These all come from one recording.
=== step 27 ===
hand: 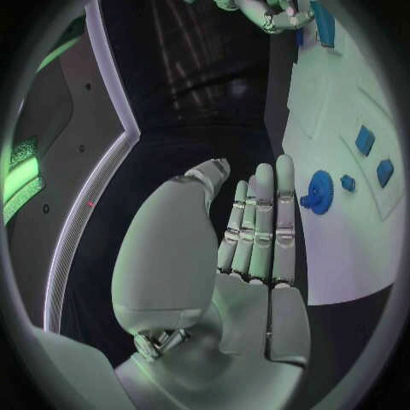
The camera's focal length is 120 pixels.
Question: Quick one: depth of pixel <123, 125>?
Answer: approximately 1.178 metres

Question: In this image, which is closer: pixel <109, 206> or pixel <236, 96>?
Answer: pixel <109, 206>

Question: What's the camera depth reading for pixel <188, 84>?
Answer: approximately 1.021 metres

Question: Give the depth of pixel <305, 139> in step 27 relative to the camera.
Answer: approximately 0.178 metres

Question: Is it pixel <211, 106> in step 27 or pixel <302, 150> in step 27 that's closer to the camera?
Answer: pixel <302, 150> in step 27

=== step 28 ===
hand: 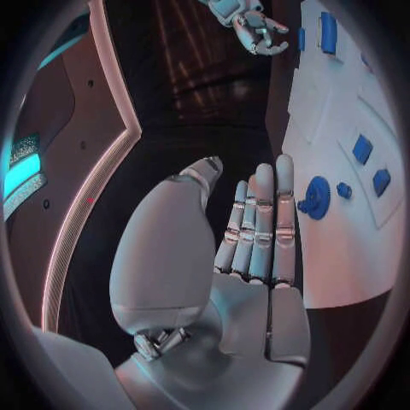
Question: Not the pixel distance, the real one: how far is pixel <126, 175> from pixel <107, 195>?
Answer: approximately 0.257 metres

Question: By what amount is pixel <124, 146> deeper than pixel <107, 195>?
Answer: approximately 0.255 metres

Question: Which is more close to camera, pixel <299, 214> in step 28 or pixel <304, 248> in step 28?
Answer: pixel <304, 248> in step 28

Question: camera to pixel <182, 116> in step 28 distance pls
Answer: approximately 1.272 metres

